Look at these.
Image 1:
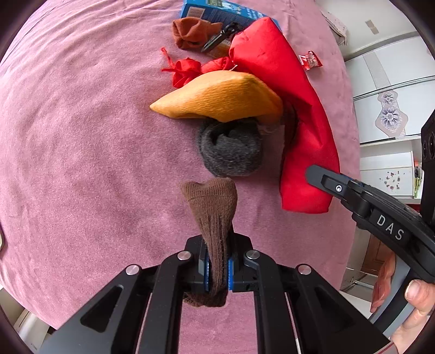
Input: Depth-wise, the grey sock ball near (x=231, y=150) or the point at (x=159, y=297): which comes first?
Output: The point at (x=159, y=297)
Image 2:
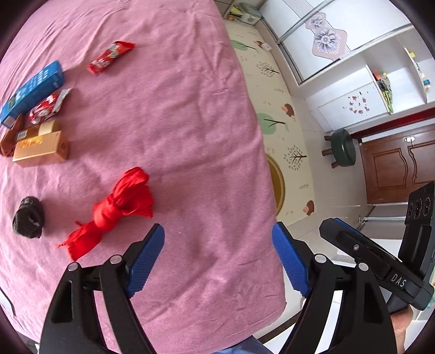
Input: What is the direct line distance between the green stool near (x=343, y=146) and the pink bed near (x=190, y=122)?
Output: About 1.370 meters
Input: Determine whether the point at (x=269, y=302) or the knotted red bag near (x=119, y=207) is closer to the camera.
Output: The knotted red bag near (x=119, y=207)
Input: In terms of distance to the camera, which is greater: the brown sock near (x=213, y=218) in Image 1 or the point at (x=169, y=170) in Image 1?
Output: The point at (x=169, y=170) in Image 1
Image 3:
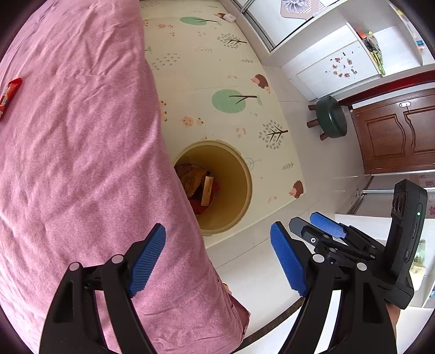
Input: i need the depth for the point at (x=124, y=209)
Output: About 0.184 meters
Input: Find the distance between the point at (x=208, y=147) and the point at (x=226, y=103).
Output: About 0.444 meters
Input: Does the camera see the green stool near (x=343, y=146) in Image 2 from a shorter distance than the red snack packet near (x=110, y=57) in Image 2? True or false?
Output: False
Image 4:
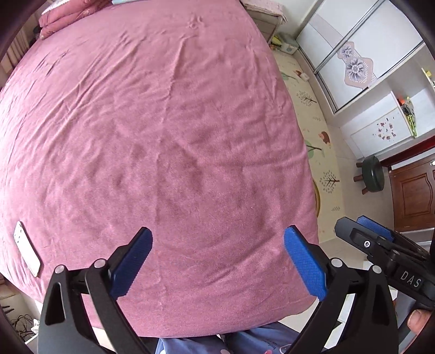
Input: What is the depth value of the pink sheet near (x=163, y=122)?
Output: About 0.344 meters
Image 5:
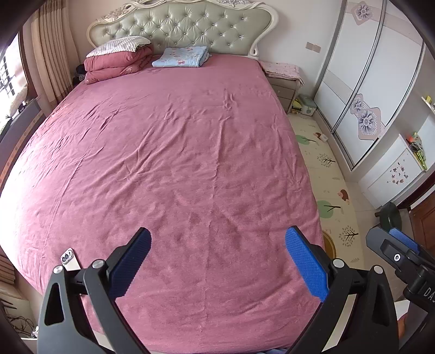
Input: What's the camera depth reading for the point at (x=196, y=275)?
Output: About 0.386 meters
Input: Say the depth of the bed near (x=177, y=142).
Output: About 0.641 meters
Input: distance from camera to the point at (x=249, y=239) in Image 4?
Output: About 0.320 meters
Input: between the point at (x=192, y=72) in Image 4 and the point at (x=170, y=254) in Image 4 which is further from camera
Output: The point at (x=192, y=72) in Image 4
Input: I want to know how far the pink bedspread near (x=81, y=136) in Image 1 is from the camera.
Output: About 0.136 meters
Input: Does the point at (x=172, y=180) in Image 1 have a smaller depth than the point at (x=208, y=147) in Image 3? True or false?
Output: True
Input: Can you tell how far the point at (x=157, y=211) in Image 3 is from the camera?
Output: About 0.203 meters
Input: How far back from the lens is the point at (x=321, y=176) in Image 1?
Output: About 0.150 meters
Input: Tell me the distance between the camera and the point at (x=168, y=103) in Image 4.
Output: About 0.357 meters
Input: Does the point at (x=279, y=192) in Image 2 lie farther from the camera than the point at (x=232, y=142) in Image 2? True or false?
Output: True
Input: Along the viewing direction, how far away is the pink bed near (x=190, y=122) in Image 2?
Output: About 0.271 meters
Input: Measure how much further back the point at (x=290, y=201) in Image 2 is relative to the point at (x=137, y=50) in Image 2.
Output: About 0.798 meters
